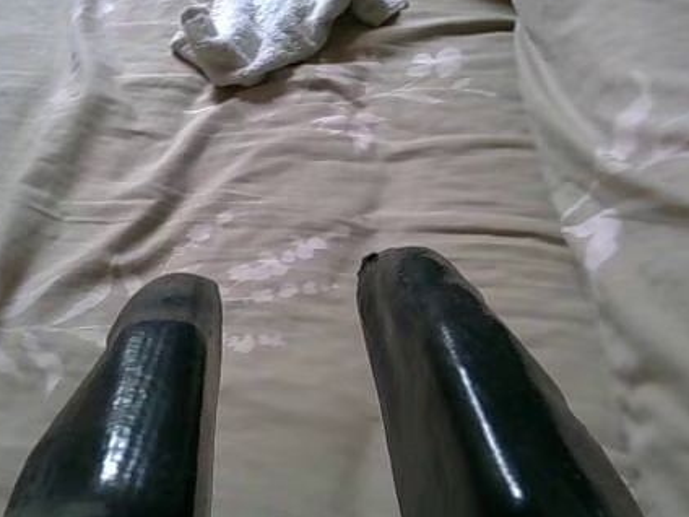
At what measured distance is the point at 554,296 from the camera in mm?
360

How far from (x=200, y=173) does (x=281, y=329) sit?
0.143 meters

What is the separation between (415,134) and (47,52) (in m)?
0.329

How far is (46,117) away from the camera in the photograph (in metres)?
0.482

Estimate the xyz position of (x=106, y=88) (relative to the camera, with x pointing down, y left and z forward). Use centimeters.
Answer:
(-13.6, 19.1, 49.9)

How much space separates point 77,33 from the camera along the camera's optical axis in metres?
0.548

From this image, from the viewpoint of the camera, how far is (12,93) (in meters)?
0.504

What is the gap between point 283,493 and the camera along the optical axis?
0.306 metres

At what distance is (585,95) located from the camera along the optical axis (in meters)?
0.364

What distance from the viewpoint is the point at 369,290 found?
10.4 cm

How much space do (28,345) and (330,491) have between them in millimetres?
196

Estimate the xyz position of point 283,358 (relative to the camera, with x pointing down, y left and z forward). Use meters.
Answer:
(0.055, 0.034, 0.352)

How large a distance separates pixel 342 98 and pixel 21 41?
0.302 m

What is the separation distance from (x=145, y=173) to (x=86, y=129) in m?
0.071

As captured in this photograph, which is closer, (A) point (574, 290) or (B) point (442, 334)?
(B) point (442, 334)

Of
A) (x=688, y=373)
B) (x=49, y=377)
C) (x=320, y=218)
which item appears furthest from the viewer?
(x=320, y=218)

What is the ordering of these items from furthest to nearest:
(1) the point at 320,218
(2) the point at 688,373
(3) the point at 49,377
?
(1) the point at 320,218, (3) the point at 49,377, (2) the point at 688,373

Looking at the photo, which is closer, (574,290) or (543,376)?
(543,376)

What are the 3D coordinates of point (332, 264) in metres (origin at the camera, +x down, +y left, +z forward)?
(0.003, 0.008, 0.392)

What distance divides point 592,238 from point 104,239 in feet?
0.949

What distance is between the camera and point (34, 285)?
0.388 meters

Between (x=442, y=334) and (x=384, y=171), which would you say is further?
(x=384, y=171)

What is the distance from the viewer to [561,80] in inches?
15.26
